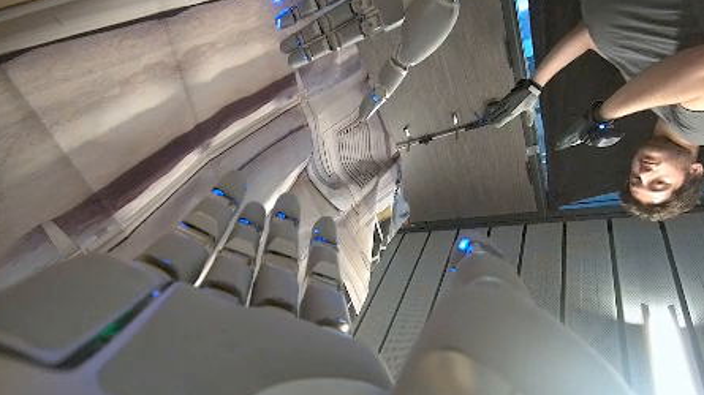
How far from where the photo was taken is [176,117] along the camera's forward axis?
1.931 ft

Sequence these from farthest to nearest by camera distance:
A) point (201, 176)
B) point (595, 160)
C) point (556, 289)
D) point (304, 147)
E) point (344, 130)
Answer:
point (595, 160) > point (556, 289) > point (344, 130) > point (304, 147) > point (201, 176)

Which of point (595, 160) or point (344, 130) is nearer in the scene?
point (344, 130)

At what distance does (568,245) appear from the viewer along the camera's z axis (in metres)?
1.958

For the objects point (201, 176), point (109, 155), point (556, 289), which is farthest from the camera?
point (556, 289)

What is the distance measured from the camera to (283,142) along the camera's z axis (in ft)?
2.786

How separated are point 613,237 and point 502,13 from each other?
3.915 feet

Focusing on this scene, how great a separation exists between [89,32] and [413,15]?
0.429 m

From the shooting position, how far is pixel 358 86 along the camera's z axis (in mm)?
1076

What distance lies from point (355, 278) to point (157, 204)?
0.575m

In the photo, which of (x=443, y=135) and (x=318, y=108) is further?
(x=443, y=135)

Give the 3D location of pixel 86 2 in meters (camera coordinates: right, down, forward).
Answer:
(-0.358, -0.241, 0.465)

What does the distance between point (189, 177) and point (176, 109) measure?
4.23 inches

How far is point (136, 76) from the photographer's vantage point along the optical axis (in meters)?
0.520

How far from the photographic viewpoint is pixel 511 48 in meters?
1.753

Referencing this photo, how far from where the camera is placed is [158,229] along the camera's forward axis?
53.3 cm

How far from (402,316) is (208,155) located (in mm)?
1505

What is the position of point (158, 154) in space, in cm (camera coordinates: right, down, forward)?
(-31.3, -6.4, 55.2)

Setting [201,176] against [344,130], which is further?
[344,130]

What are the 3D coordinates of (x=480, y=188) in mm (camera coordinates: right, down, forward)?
(790, -42, 2255)

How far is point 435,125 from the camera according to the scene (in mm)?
2068

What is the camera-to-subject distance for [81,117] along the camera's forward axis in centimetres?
45.4

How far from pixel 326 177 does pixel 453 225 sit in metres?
1.649
